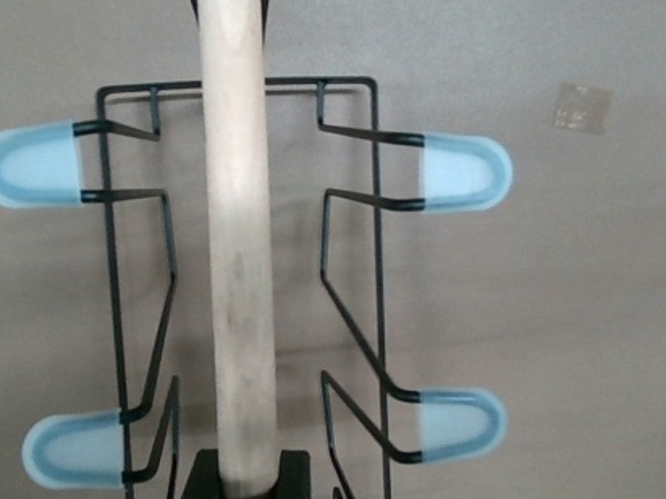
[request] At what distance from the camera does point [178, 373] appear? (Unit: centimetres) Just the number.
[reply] 33.8
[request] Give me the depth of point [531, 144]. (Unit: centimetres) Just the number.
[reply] 34.2
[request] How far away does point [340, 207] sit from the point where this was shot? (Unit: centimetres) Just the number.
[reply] 33.4
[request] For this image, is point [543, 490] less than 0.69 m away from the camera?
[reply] yes
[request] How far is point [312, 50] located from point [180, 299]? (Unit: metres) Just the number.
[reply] 0.147
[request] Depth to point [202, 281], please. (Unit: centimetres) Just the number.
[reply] 33.1
